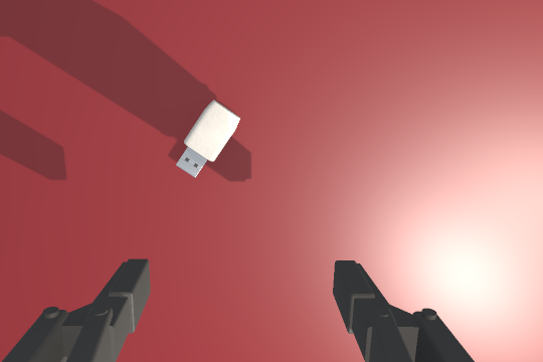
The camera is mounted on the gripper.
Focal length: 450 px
whats the distance gripper tips -> the USB stick near column 207, row 137
Tell me briefly.
Close to 7.5 cm.
For alignment with the spot at pixel column 322, row 185, how should the TCP move sideways and vertically in the tool frame? Tell me briefly.
4.3 cm right and 2.2 cm up, roughly.
The spot at pixel column 139, row 196: offset from the fingertips, in the hand frame? Tell me briefly.
Should be 5.5 cm left, 1.7 cm up and 6.2 cm forward.
Question for the scene: gripper goes 4 cm ahead in its facing direction — is the spot at pixel column 322, row 185 still beyond it? (yes/no)
yes
Checking alignment with the spot at pixel column 408, row 150: does the arm go left or right? Tell me briefly.
I'd say right.
From the fingertips, how far forward (along the gripper axis) is the spot at pixel column 408, row 150? Tell me briefly.
6.3 cm more.
